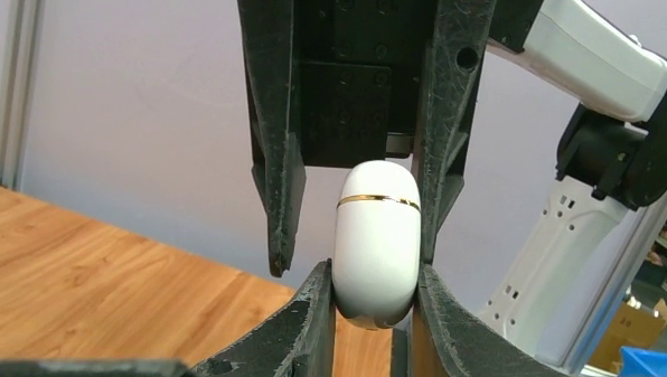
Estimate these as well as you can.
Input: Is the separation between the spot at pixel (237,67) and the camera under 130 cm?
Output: Yes.
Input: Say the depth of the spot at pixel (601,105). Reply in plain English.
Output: Maybe 38.3 cm.
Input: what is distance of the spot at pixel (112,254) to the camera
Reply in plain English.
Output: It's about 72.5 cm away.
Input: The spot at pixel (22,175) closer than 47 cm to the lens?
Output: No.
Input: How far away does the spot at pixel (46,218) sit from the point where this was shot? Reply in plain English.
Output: Roughly 76.8 cm.
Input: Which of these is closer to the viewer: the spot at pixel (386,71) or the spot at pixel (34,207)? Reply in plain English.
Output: Looks like the spot at pixel (386,71).
